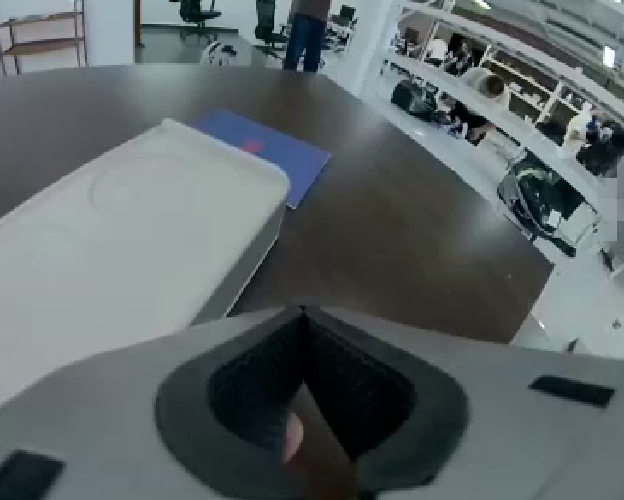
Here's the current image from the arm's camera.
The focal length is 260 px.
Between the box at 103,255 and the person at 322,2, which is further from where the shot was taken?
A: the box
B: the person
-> B
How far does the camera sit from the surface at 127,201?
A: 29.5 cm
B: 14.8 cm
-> B
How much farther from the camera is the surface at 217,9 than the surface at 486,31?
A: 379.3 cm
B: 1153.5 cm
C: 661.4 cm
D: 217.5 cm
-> D
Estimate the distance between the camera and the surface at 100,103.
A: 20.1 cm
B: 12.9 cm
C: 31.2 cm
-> C
